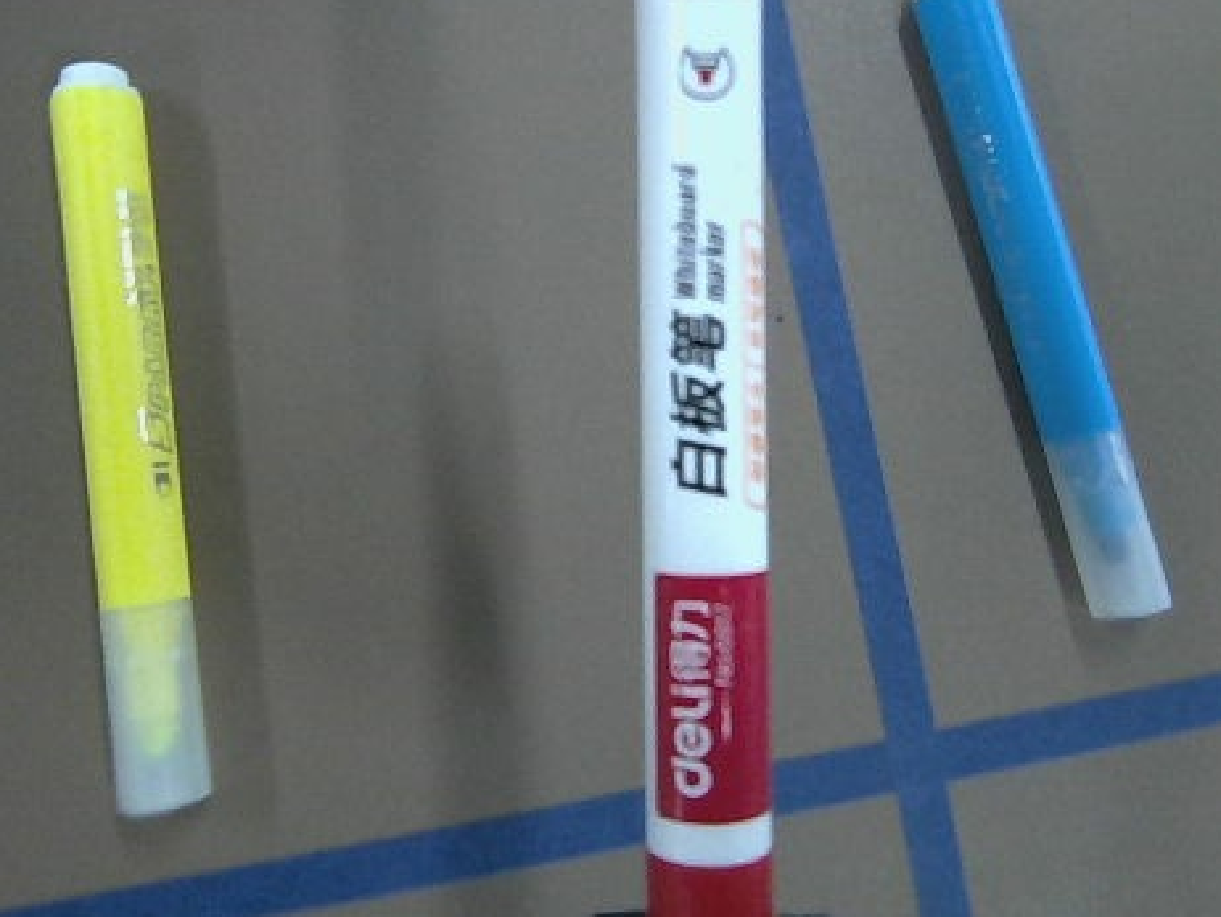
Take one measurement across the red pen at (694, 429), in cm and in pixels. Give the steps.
Physical size ~ 1.4 cm
Endpoints: (642, 430), (764, 428)
Size in the image = sqrt((764 - 642)**2 + (430 - 428)**2) = 122 px
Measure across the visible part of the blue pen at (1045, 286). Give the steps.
Physical size ~ 1.5 cm
Endpoints: (1001, 299), (1077, 277)
Size in the image = sqrt((1077 - 1001)**2 + (299 - 277)**2) = 79 px
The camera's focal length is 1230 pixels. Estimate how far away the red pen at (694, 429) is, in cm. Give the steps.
Distance from the camera = focal length * physical size / size in the image = 1230 * 1.4 / 122 = 14.1 cm
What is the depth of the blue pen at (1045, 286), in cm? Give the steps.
Distance from the camera = focal length * physical size / size in the image = 1230 * 1.5 / 79 = 23.4 cm
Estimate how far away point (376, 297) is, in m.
0.23
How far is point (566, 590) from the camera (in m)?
0.23
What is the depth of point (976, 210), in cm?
24.2
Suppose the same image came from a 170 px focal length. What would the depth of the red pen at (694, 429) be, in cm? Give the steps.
Distance from the camera = focal length * physical size / size in the image = 170 * 1.4 / 122 = 2.0 cm
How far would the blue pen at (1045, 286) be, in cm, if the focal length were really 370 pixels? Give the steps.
Distance from the camera = focal length * physical size / size in the image = 370 * 1.5 / 79 = 7.0 cm
